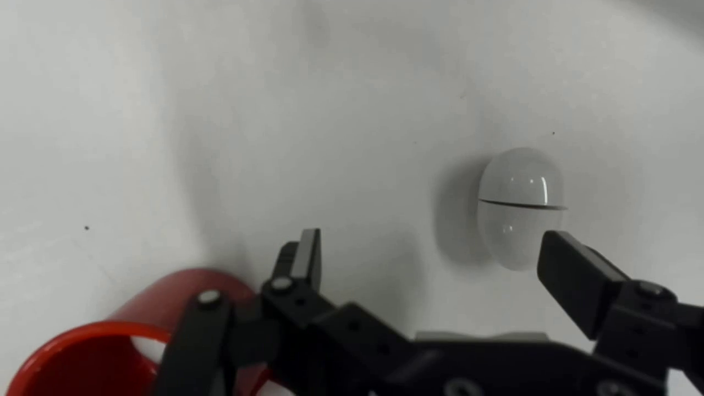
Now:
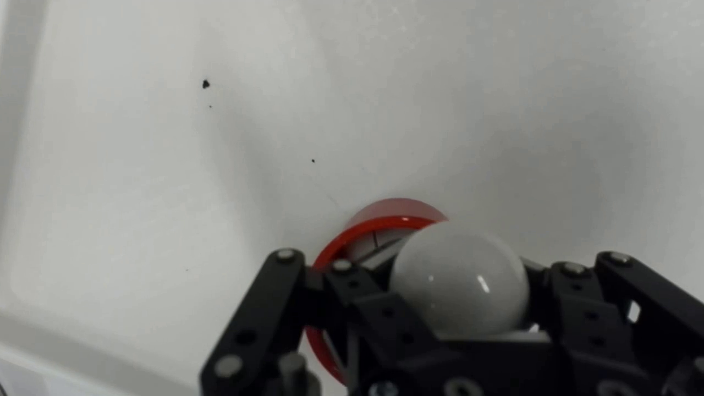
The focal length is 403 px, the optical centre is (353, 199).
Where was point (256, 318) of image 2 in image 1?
on the gripper
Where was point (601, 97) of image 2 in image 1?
[411, 190]
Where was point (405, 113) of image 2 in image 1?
[200, 181]
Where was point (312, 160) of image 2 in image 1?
[88, 223]
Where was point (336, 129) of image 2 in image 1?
[119, 190]
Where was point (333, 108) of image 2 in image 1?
[116, 165]
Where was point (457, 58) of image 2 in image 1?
[261, 127]
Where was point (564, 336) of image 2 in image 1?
on the gripper
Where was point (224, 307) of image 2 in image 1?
out of view
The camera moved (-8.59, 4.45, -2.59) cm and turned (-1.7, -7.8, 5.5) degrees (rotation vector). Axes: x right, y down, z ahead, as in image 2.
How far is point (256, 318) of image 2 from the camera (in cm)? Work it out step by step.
In image 1: it moves with the camera, so can't triangulate
Depth ≈ 10.0 cm
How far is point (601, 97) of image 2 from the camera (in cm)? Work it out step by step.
In image 1: (411, 190)
Lens distortion: small
Without the rotation = (411, 190) rotated by (1.7, 7.8, -5.5) degrees = (467, 169)
Disparity in x = 467 - 601 = -134 px
Pixels from centre = 467 - 353 = 114 px
Depth = (focal length · move right - pixels from centre · move ahead) / disparity = (403 · (-8.59) - 114 · (-2.59)) / (-134) = (-3461.77 - (-295.26)) / (-134) = -3166.51 / (-134) = 23.6 cm
